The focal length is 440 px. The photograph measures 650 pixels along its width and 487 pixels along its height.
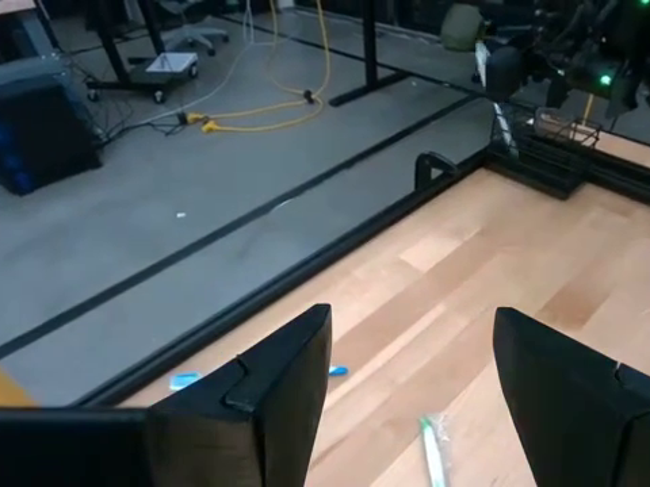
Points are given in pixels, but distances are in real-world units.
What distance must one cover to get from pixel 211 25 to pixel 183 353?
16.355 ft

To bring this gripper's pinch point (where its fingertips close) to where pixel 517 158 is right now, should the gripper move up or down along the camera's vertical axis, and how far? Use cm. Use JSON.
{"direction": "up", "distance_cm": 16.3}

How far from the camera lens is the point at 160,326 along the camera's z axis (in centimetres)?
167.1

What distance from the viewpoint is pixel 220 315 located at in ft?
1.73

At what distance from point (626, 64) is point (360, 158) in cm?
198.5

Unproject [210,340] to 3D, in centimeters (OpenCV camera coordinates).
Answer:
(-13.0, 11.1, 51.7)

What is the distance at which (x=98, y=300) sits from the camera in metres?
1.81

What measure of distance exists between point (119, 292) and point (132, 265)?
16.0 cm

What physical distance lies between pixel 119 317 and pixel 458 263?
152.3cm

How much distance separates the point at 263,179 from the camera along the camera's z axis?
7.776 ft

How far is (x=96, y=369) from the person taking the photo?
1.56 metres

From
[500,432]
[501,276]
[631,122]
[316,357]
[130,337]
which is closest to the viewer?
[316,357]

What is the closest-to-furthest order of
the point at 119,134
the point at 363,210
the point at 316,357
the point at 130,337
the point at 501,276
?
the point at 316,357 → the point at 501,276 → the point at 130,337 → the point at 363,210 → the point at 119,134

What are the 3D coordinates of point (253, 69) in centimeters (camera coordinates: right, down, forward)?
(-56.5, -140.8, 362.8)

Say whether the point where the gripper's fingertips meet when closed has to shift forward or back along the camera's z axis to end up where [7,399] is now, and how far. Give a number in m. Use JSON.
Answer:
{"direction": "forward", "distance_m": 0.196}

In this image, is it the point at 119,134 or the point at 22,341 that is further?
the point at 119,134

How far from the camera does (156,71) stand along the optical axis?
339.7cm

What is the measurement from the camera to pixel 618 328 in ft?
1.51

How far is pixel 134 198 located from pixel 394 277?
2.12m

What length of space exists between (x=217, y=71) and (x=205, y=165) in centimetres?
151.9

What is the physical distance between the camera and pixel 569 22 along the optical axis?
462mm

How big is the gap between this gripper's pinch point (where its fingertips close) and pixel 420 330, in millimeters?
406

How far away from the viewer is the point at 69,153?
8.440 feet

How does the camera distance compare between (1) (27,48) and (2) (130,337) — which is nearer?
(2) (130,337)

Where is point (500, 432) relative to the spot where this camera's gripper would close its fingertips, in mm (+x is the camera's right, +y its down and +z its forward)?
(144, 159, 288)

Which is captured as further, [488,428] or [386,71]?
[386,71]

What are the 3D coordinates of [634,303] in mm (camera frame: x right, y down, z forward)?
(369, 72, 483)
